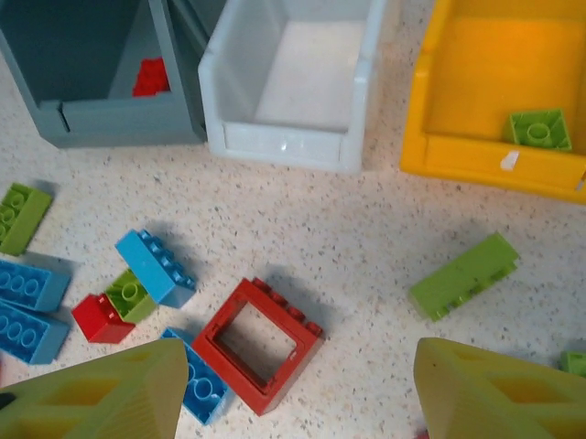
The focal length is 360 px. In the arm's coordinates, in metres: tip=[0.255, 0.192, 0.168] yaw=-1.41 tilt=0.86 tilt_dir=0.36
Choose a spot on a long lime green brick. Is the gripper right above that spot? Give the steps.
Long lime green brick: pixel (464, 274)
Where the gripper would land: (353, 362)
Error right in the picture ≈ 0.071 m
Error up in the picture ≈ 0.047 m
Picture right, in the arm's axes = (cos(yaw), sin(yaw)) = (cos(-1.41), sin(-1.41)) = (0.160, -0.987)
Picture up, in the arm's axes = (-sin(yaw), cos(yaw)) = (0.987, 0.160)
Move = error right * picture right + error up * picture up = 0.071 * (0.160, -0.987) + 0.047 * (0.987, 0.160) = (0.058, -0.063) m
Target = tip + move = (0.255, 0.192) + (0.058, -0.063) = (0.313, 0.129) m
Distance to move = sqrt(0.058^2 + (-0.063)^2) = 0.086 m
Lined up (within 0.02 m)? 0.086 >= 0.02, so no
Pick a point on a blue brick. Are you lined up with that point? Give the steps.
Blue brick: pixel (156, 266)
Where the gripper would land: (353, 362)
Error right in the picture ≈ -0.134 m
Error up in the picture ≈ 0.065 m
Picture right, in the arm's axes = (cos(yaw), sin(yaw)) = (cos(-1.41), sin(-1.41)) = (0.160, -0.987)
Picture up, in the arm's axes = (-sin(yaw), cos(yaw)) = (0.987, 0.160)
Move = error right * picture right + error up * picture up = -0.134 * (0.160, -0.987) + 0.065 * (0.987, 0.160) = (0.043, 0.143) m
Target = tip + move = (0.255, 0.192) + (0.043, 0.143) = (0.298, 0.335) m
Distance to move = sqrt(0.043^2 + 0.143^2) = 0.149 m
Lined up (within 0.02 m)? 0.149 >= 0.02, so no
